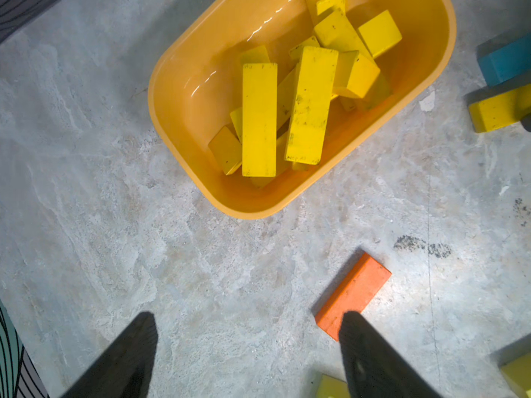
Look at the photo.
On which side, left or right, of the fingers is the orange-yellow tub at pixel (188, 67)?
I'd say left.
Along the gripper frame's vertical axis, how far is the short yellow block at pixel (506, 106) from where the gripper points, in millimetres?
The up/down move of the end effector in its own frame that lines it up with the short yellow block at pixel (506, 106) is 36 millimetres up.
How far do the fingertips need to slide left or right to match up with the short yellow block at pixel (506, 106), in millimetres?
249 millimetres to the right to line up with the short yellow block at pixel (506, 106).
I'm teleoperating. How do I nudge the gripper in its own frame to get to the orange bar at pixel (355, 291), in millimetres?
Measured from the fingertips in the gripper's own frame, the orange bar at pixel (355, 291) lies 111 millimetres to the right, 127 millimetres down and 119 millimetres forward.
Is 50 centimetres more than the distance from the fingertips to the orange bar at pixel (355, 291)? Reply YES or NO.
YES
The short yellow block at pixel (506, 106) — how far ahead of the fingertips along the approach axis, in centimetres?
The short yellow block at pixel (506, 106) is 18.1 centimetres ahead.
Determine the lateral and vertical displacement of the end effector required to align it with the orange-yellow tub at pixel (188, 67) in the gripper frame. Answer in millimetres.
In the end effector's frame, pointing the fingers straight at the orange-yellow tub at pixel (188, 67) calls for a shift of 57 millimetres to the left and 66 millimetres up.
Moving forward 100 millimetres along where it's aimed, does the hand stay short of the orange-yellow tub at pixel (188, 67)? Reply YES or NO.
YES
